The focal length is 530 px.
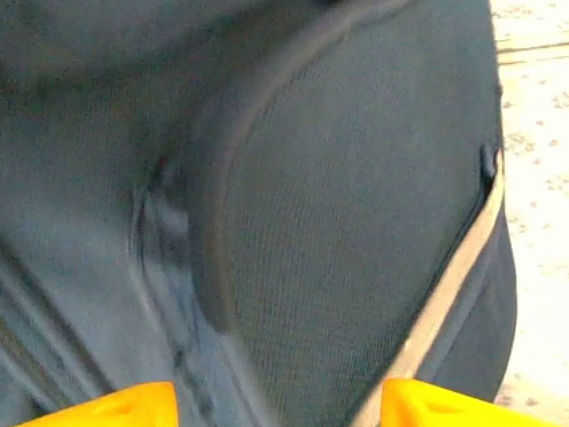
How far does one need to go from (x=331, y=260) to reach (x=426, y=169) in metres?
0.07

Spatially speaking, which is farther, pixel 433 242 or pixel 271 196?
pixel 433 242

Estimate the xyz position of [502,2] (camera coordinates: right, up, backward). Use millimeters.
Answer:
(265, 257, -647)

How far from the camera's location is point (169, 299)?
12.8 cm

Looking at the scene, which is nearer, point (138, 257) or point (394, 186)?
point (138, 257)

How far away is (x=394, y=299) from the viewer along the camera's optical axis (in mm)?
189

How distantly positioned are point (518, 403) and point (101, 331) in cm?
70.1

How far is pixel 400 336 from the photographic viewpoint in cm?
19.2

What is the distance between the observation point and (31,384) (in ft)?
0.37

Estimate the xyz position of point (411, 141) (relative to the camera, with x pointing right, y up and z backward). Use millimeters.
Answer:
(47, 27, -198)

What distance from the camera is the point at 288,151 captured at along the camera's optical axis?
148 millimetres

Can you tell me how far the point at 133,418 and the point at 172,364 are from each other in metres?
0.06

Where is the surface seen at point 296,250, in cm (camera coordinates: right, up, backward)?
(0.3, -1.1, -15.2)

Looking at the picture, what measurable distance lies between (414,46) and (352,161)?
0.06 m

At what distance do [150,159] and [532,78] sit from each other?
0.72m

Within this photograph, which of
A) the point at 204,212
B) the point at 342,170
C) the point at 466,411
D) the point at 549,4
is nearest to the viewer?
the point at 466,411

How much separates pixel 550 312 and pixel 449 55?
0.57 m

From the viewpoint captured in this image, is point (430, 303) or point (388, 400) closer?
point (388, 400)

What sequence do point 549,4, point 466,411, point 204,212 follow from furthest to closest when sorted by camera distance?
1. point 549,4
2. point 204,212
3. point 466,411

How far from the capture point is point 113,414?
0.08 meters

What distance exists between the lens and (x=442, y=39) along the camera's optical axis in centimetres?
21.8

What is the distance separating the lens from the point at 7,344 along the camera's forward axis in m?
0.11

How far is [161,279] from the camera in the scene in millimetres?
127
